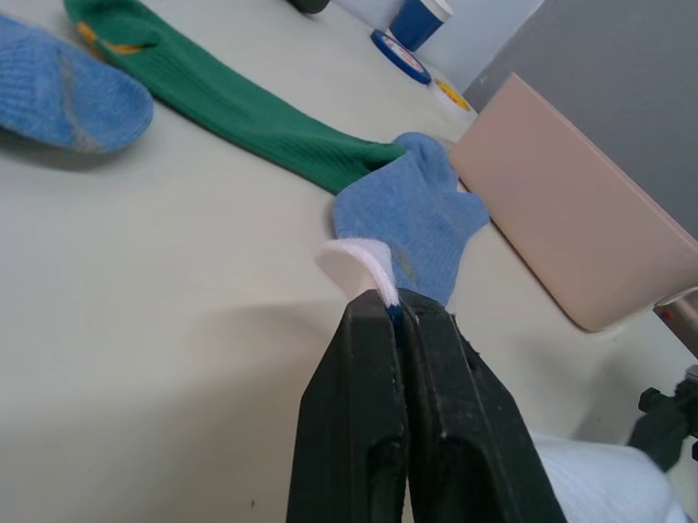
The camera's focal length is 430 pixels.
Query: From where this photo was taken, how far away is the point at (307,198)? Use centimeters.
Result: Depth: 23.4 cm.
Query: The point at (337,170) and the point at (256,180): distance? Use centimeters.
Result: I'd say 5.7 cm.
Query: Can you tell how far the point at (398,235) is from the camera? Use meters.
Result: About 0.245 m.
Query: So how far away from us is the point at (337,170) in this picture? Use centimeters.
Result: Around 25.8 cm.
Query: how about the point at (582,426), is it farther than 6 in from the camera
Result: yes
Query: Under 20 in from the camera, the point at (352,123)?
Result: yes
